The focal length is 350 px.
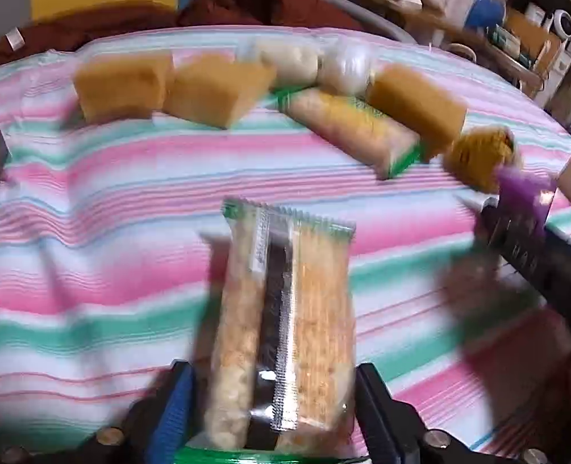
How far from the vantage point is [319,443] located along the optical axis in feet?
0.28

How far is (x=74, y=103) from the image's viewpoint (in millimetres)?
225

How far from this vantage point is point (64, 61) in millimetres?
277

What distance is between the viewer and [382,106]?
26.1cm

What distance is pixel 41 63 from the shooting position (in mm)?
270

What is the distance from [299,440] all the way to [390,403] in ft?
0.09

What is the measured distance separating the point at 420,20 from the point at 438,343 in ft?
3.53

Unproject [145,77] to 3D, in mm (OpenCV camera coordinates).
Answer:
(-86, -100, 192)

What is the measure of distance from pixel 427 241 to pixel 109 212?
177 millimetres

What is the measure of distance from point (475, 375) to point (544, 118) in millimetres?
685

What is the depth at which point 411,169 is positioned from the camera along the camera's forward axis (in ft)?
0.81

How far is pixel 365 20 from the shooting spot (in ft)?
2.36

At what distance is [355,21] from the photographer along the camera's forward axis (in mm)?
705

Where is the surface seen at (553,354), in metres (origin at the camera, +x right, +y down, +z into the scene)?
(0.167, 0.068, 0.158)

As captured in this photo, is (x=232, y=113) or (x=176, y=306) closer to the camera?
(x=176, y=306)

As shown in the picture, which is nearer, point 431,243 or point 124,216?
point 124,216

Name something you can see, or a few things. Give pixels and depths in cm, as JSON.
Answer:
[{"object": "striped tablecloth", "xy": [92, 234], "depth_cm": 15.1}, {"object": "green-edged cracker pack", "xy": [283, 330], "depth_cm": 10.6}, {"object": "pouch", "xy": [524, 185], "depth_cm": 20.2}]

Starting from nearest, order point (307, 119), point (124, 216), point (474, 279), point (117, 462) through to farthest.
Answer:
point (117, 462) → point (124, 216) → point (474, 279) → point (307, 119)
